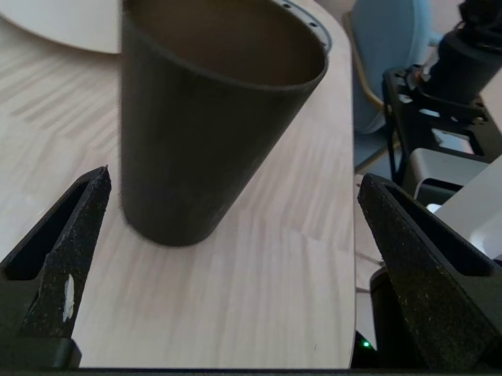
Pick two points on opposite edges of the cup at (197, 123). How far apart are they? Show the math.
Real size ~ 7.1 cm
Edges: (120, 123), (290, 123)
Apparent size = 290 - 120 = 170 px
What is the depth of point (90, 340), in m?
0.161
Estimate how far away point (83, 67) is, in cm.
28.8
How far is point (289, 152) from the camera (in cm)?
28.7
